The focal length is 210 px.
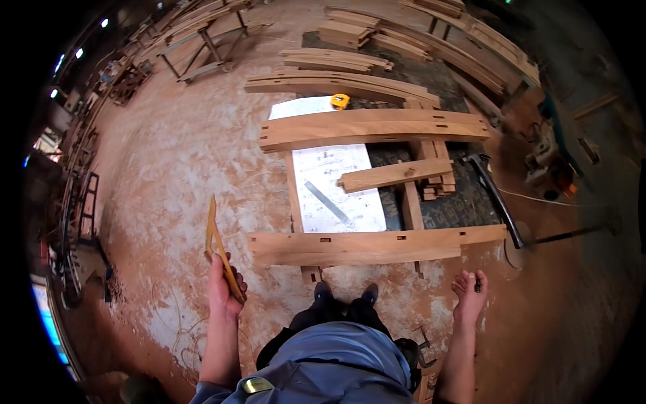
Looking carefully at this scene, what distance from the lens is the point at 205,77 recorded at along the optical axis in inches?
67.41

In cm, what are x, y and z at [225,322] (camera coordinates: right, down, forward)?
(-22.0, 22.3, 31.0)

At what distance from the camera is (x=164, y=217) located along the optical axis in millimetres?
1311

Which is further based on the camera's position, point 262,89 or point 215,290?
point 262,89

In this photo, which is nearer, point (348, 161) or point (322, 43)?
point (348, 161)

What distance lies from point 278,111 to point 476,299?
0.860 meters

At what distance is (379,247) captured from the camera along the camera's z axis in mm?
473

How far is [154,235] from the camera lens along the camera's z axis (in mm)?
1300

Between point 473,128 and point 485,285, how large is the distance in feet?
1.594

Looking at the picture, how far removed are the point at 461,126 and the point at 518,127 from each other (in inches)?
67.22

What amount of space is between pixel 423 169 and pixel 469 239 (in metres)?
0.233

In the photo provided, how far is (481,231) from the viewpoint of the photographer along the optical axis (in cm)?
48.5

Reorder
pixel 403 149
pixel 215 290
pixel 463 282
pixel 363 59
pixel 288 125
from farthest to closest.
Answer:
pixel 363 59 > pixel 403 149 > pixel 288 125 > pixel 463 282 > pixel 215 290

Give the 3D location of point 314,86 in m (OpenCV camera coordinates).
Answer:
(-0.098, -0.462, 0.701)

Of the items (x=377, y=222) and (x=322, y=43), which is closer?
(x=377, y=222)

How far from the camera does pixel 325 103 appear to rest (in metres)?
0.714

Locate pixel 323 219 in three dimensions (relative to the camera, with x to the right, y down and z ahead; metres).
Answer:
(-0.041, 0.033, 0.525)

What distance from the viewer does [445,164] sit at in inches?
20.97

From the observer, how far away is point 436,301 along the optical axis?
1169mm

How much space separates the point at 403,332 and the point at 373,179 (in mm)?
1113

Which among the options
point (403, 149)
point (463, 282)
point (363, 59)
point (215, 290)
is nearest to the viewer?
point (215, 290)

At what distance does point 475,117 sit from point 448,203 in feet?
1.094

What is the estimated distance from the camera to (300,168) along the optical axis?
559 mm
